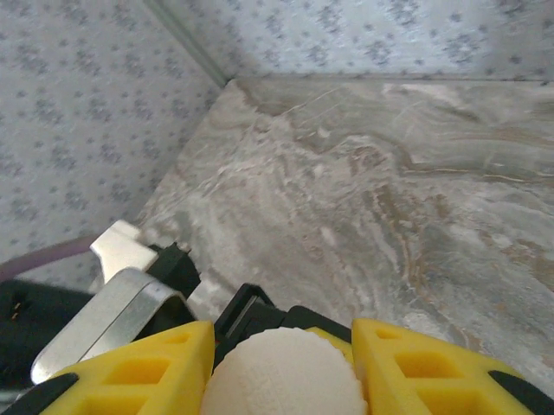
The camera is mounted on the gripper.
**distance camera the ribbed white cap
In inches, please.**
3.0 in

